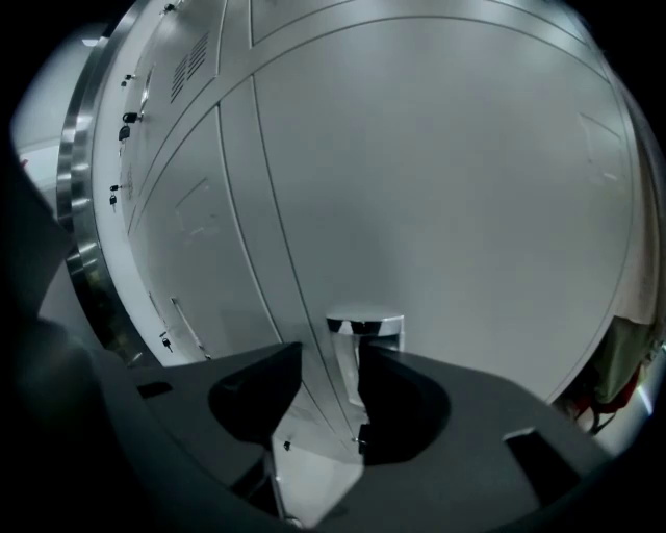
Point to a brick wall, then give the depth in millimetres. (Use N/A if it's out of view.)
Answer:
N/A
